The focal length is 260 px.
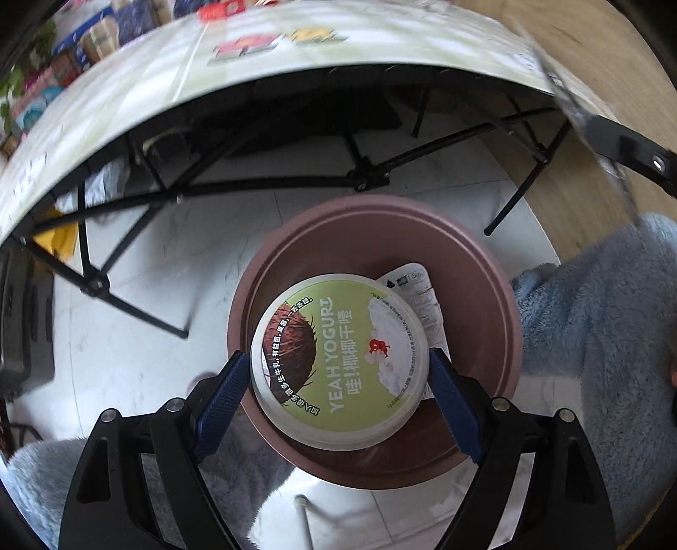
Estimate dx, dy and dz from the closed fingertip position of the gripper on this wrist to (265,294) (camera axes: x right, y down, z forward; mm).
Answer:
(-64, -23, 99)

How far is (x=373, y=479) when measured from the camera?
154mm

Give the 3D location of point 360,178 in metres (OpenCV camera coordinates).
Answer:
(0.027, -0.118, 0.282)

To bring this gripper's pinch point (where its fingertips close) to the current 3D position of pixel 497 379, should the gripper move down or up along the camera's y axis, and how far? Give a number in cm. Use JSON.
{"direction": "down", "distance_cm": 5.6}

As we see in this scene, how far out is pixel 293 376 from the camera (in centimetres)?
10.2

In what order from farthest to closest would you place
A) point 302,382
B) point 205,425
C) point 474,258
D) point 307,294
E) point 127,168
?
point 127,168, point 474,258, point 307,294, point 302,382, point 205,425

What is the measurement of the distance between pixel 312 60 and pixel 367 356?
13.3 cm

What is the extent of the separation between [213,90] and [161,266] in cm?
64.4

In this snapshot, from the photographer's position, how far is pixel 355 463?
17.3 cm

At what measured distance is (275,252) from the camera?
222 mm

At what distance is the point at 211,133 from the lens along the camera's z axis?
0.583m

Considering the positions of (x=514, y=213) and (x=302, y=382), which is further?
(x=514, y=213)

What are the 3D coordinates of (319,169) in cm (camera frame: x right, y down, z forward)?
(-4.8, -31.5, 68.3)

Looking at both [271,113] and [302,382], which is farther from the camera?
[271,113]

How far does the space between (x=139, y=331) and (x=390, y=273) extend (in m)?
0.606

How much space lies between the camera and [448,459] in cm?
15.5

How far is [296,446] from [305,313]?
0.386ft

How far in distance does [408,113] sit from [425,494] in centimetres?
119.0

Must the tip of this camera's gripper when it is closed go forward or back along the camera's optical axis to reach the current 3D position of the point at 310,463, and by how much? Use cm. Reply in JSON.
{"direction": "forward", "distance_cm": 2.3}

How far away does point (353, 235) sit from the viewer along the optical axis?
0.272 meters

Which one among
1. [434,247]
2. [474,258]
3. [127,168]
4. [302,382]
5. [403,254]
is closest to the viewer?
[302,382]

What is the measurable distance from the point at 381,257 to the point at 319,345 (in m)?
0.219

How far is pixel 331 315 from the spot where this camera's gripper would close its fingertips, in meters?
0.023

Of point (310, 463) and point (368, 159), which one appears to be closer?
point (310, 463)

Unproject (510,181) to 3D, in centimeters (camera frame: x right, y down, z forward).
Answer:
(60.6, -35.0, 71.5)

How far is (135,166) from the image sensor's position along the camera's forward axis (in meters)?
0.631

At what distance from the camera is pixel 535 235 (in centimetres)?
64.2
